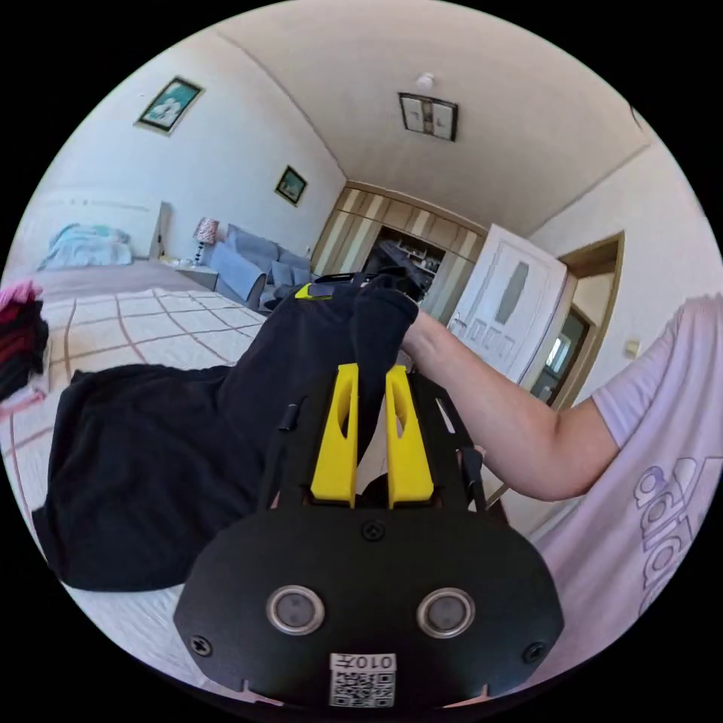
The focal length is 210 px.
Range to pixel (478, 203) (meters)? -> 2.208 m.
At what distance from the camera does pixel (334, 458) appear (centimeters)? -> Depth: 7.2 cm.
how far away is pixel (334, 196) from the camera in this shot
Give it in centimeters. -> That's 310.0 cm.
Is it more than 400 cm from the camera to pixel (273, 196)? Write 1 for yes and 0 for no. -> 0
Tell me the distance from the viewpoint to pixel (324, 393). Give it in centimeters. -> It's about 9.9 cm away.
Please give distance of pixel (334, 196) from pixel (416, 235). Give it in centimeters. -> It comes to 167.1 cm.
